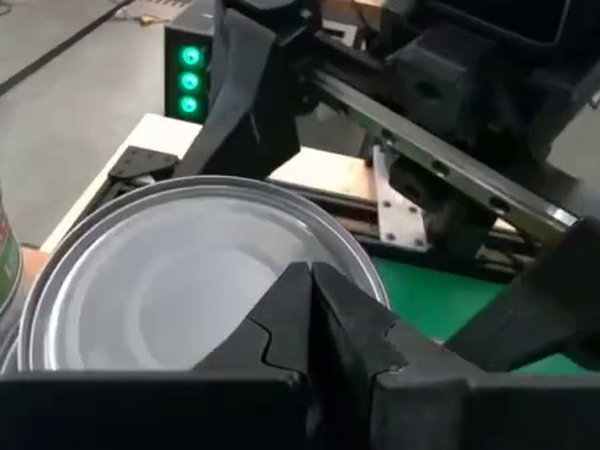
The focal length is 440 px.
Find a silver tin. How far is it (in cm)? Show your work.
Pixel: (158, 273)
Edge pixels: (21, 324), (337, 223)
Size in the image = sqrt((337 - 21)^2 + (324 - 223)^2) = 332 px
Physical size ≈ 8.8 cm
Distance from the camera = focal length * physical size / size in the image = 440 * 8.8 / 332 = 11.7 cm
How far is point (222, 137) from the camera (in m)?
0.145
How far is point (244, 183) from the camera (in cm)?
13.3
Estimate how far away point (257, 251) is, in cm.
12.5
